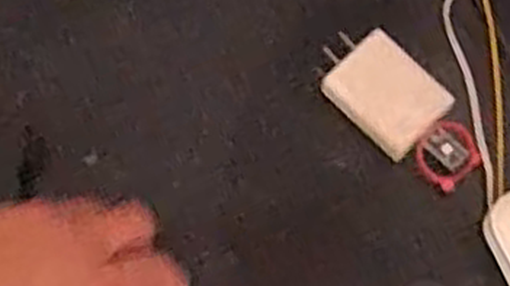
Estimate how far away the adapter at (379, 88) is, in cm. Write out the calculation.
Edges: (344, 56), (427, 135)
Physical size ~ 6.5 cm
Size in pixels = sqrt((427 - 344)**2 + (135 - 56)**2) = 115 px
Focal length ~ 940 px
Distance = focal length * physical size / size in pixels = 940 * 6.5 / 115 = 53.1 cm
